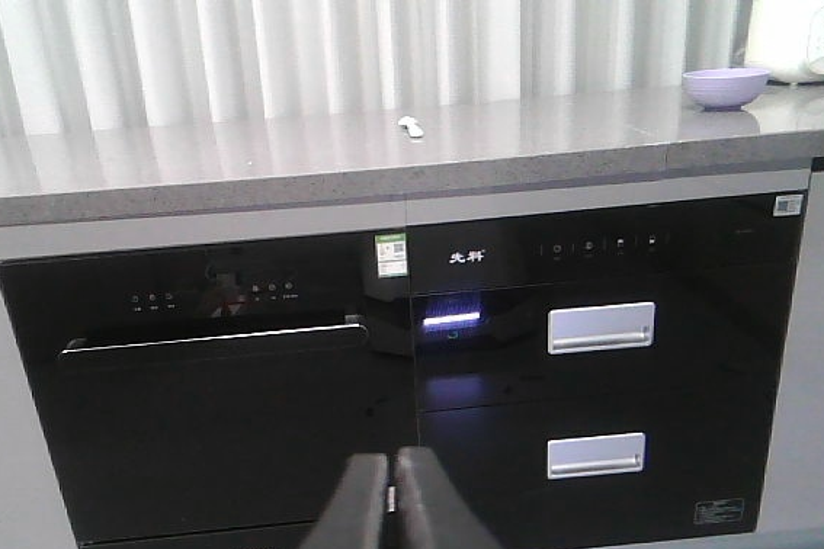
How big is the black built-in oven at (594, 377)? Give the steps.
Actual span ≈ 58.4 cm
Endpoints: (417, 393), (779, 361)
Apparent span = √((779 − 417)² + (393 − 361)²) = 363 px
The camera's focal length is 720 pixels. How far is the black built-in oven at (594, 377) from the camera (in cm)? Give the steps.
Distance from the camera = focal length × actual span ÷ apparent span = 720 × 58.4 ÷ 363 = 115.8 cm
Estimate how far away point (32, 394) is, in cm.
110.0
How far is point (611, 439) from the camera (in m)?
1.214
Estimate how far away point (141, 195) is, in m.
0.996
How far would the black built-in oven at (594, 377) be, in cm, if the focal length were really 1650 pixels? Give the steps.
Distance from the camera = focal length × actual span ÷ apparent span = 1650 × 58.4 ÷ 363 = 265.5 cm
